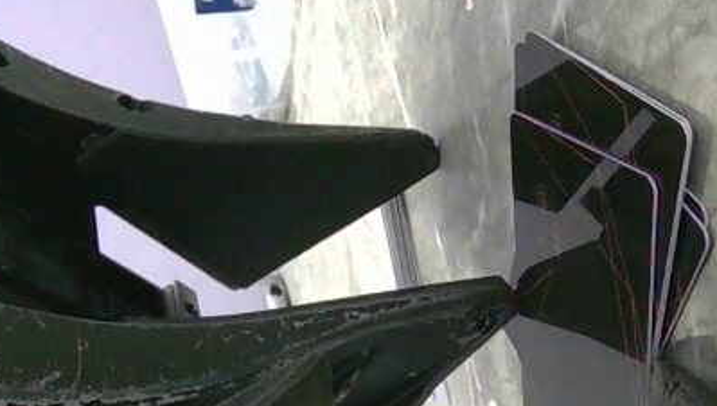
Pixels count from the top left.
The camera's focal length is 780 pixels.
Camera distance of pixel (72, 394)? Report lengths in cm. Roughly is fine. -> 14 cm.
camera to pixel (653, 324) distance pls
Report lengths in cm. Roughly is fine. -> 14 cm, roughly.
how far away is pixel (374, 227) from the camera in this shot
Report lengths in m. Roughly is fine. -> About 0.30 m from the camera.
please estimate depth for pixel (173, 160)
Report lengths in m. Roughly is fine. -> Close to 0.22 m.
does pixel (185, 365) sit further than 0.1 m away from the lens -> Yes
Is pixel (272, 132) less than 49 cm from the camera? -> Yes
